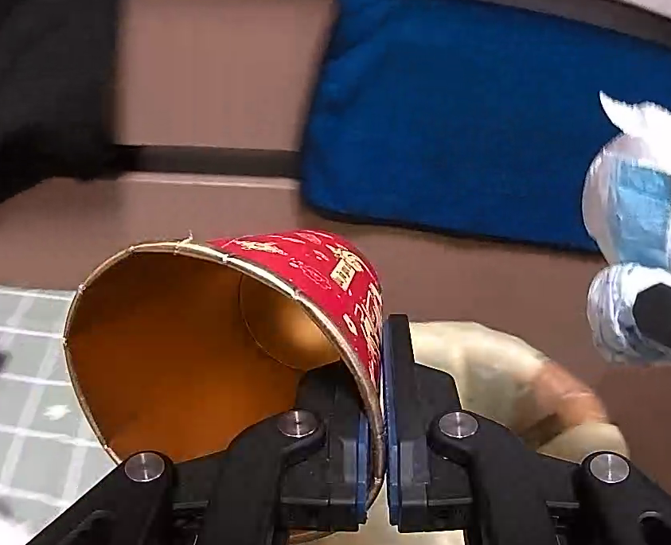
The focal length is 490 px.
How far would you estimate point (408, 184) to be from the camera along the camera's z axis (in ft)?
1.238

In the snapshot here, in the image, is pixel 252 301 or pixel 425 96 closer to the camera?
pixel 252 301

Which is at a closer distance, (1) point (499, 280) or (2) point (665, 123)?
(2) point (665, 123)

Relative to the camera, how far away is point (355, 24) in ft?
0.981

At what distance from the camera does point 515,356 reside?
366 millimetres

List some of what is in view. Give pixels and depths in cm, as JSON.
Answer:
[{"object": "blue cloth", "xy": [489, 114], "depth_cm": 35.0}, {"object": "red paper cup", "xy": [228, 336], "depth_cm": 14.8}, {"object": "green grid mat", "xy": [29, 425], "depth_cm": 27.9}]

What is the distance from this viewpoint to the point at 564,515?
6.6 cm

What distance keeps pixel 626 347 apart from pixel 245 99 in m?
0.290

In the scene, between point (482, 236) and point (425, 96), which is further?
point (482, 236)

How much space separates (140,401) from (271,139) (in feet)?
0.871

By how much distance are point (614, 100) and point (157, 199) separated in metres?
0.391

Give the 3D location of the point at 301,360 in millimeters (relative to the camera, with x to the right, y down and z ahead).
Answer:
(-11, 28, 154)

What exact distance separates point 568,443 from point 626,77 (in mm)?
305

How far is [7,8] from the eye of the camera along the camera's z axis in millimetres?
257

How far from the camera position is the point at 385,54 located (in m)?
0.315

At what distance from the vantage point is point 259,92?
0.330 meters

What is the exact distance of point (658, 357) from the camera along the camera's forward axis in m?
0.145

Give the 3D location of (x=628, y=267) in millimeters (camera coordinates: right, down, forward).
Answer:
(103, 1, 151)
